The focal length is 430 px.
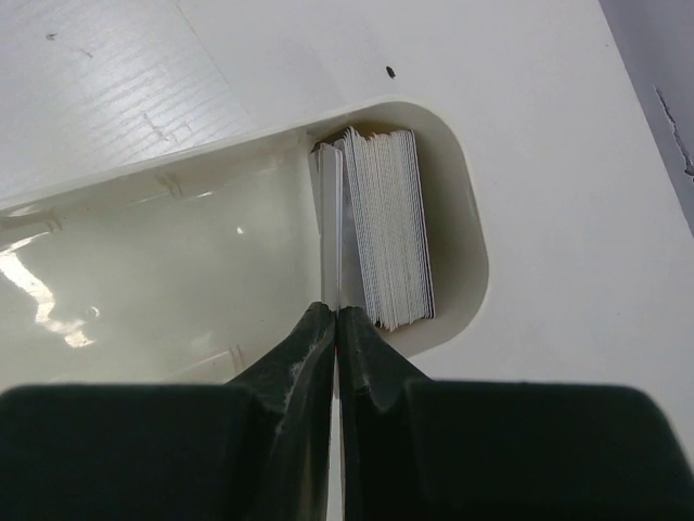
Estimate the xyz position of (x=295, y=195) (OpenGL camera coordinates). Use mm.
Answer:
(-26, 33, -227)

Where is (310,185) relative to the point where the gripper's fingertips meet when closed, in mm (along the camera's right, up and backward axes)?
(-15, 57, -79)

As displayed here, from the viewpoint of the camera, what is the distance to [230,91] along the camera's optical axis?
0.699 ft

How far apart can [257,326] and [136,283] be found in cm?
6.4

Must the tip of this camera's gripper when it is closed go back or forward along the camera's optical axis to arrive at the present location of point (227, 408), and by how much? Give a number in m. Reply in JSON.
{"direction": "back", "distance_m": 0.117}

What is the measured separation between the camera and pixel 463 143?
0.844ft

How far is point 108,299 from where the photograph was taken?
8.06 inches

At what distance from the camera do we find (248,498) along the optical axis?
0.113 feet

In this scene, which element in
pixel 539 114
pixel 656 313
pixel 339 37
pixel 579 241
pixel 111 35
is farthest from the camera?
pixel 656 313

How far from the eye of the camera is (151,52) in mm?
200

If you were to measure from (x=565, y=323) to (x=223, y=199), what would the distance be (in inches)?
9.55

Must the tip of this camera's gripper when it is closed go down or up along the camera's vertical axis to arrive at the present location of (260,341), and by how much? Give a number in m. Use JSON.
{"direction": "down", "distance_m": 0.026}

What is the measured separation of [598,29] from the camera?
11.03 inches

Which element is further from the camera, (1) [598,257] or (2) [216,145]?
(1) [598,257]

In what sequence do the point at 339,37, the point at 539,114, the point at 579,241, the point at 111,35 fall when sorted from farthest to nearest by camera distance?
the point at 579,241
the point at 539,114
the point at 339,37
the point at 111,35

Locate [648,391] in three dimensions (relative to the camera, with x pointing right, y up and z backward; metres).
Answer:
(0.239, -0.105, -0.330)

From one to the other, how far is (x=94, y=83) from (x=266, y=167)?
0.282ft

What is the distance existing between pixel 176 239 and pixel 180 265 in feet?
0.04

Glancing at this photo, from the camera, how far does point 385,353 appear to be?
0.308 feet

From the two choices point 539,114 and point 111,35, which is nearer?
point 111,35

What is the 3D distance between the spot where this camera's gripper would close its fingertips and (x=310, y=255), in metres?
0.09

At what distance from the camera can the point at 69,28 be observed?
189 mm

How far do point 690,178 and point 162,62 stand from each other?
373 millimetres

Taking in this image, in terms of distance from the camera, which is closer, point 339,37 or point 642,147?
point 339,37

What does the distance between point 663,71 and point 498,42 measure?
0.13 meters

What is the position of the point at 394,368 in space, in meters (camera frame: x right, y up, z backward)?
(0.010, -0.022, -0.085)

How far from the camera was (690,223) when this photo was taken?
32.6 centimetres
